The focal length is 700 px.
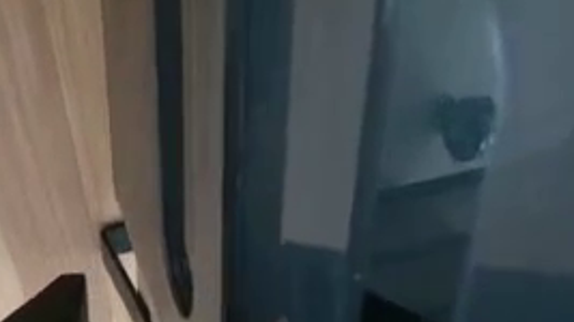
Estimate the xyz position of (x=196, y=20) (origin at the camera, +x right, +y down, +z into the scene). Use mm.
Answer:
(-12, -19, 95)

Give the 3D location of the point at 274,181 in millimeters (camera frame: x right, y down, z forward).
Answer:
(-2, 2, 85)

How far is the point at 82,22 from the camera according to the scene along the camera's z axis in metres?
0.19

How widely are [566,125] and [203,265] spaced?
0.06 metres

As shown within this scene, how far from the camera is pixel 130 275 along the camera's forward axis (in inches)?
9.02

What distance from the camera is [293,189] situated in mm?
83

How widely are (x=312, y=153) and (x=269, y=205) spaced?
0.01 meters

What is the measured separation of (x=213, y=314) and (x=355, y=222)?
0.03 meters

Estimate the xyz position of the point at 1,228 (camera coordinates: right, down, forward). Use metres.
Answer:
(-0.089, 0.021, 0.205)

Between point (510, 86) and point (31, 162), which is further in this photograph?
point (31, 162)

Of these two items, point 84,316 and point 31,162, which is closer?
point 84,316

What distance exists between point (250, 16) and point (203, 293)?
43 millimetres

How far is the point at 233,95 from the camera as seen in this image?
86 millimetres

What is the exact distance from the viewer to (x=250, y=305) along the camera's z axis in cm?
9.2

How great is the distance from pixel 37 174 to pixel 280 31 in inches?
5.81

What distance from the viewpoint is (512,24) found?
60 millimetres

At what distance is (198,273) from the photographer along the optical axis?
0.10 m

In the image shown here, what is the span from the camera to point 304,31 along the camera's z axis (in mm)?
77

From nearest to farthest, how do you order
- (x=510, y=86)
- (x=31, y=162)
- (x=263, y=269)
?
1. (x=510, y=86)
2. (x=263, y=269)
3. (x=31, y=162)

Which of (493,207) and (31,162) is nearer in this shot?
(493,207)

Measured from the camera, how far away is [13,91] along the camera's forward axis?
7.51 inches

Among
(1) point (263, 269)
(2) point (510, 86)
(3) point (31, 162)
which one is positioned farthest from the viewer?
(3) point (31, 162)
